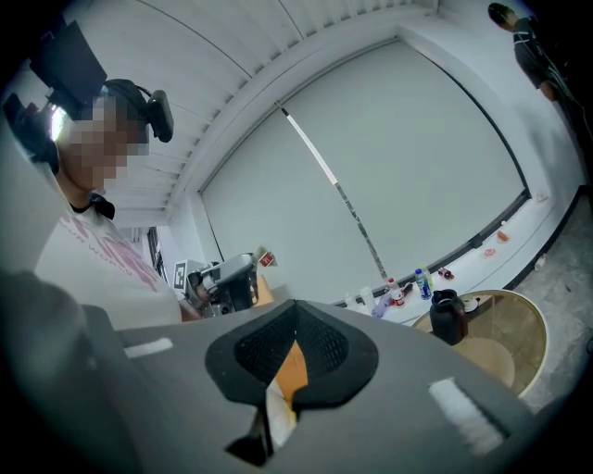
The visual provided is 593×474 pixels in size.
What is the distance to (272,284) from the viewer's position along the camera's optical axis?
4.721 feet

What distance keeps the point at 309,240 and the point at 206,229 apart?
5.145 feet

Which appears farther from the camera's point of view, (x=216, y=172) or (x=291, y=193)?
(x=216, y=172)

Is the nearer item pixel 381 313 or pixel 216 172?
pixel 381 313

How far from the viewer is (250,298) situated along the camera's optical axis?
0.814 feet

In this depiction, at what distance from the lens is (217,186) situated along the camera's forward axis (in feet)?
5.85

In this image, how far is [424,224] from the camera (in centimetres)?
80.7

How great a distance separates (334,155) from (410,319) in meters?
1.31

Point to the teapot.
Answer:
(448, 318)

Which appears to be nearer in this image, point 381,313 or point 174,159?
point 381,313

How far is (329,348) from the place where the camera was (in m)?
0.07

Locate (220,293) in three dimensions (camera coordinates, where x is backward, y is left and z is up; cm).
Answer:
(-24.2, 15.0, -11.9)

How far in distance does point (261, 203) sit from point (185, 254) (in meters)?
1.73

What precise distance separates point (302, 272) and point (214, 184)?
174.3 centimetres

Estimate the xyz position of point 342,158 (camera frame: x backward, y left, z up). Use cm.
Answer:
(-104.2, -37.4, 61.3)

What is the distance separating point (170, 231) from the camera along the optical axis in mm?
2326

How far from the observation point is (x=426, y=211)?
79.5cm

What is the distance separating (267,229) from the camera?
1417 mm
